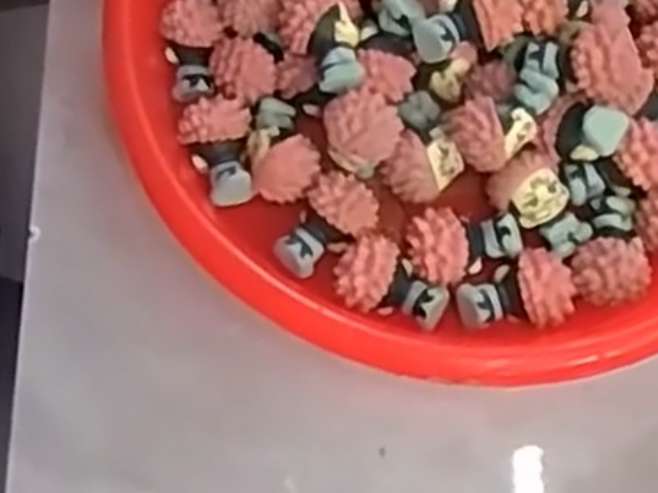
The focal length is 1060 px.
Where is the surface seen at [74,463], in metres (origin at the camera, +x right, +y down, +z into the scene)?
(-0.067, 0.057, 0.285)

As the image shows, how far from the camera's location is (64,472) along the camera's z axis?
285mm

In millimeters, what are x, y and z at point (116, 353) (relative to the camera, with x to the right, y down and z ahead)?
(-59, 29, 295)

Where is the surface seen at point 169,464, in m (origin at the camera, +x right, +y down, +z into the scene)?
(-0.042, 0.057, 0.284)

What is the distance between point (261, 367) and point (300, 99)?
0.075 metres

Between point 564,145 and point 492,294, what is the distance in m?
0.045

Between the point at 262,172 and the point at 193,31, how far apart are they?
0.156 ft

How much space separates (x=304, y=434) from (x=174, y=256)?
0.062m

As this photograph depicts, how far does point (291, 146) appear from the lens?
11.07 inches

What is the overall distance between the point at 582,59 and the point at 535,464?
0.347 ft

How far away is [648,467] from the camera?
0.280 m

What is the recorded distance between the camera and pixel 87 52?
31.9 centimetres

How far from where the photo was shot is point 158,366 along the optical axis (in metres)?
0.293

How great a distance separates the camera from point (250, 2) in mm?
286

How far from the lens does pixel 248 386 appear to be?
0.949 feet

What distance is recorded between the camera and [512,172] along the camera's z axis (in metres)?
0.281

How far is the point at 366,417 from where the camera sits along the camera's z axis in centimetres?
28.5
